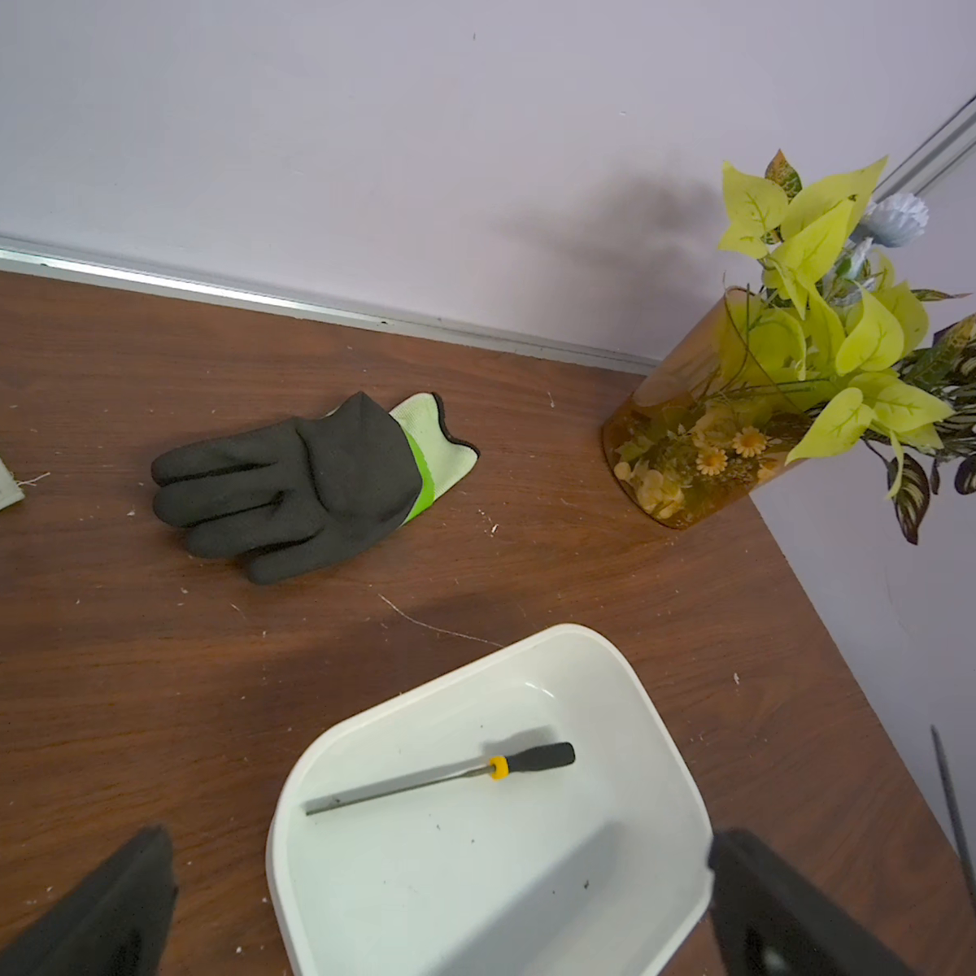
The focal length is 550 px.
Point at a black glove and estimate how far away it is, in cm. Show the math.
Position in the image: (295, 493)
Endpoints: (295, 418), (339, 561)
Size in the image = √((339 − 295)² + (561 − 418)²) = 150 px
Actual size ≈ 10.1 cm
Distance from the camera = focal length × actual size ÷ size in the image = 550 × 10.1 ÷ 150 = 37.0 cm
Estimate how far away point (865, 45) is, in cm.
45.7
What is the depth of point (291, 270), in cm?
45.0
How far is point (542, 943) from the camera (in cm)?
30.6
